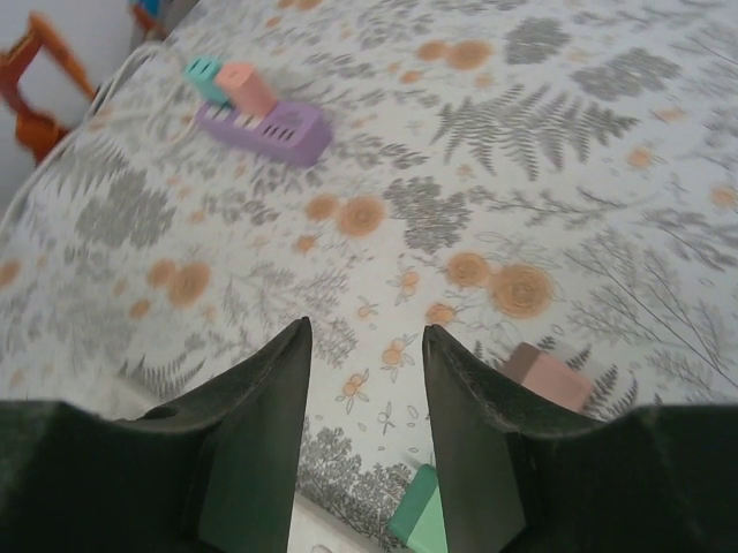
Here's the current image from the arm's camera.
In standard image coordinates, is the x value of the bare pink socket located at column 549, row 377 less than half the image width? no
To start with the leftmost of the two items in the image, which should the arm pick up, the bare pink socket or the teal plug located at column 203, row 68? the teal plug
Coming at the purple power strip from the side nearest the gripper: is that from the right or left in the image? right
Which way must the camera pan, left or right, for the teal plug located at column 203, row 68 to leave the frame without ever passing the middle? right
